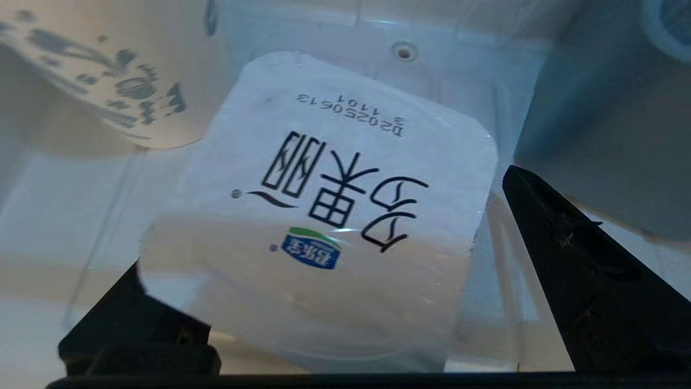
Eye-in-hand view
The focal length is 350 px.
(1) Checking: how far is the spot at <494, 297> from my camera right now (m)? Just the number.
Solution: 0.129
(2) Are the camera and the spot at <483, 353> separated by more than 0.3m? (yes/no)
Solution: no
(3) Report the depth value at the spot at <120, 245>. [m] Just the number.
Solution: 0.125
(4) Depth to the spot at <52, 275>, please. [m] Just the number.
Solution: 0.120
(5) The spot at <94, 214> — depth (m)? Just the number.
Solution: 0.128
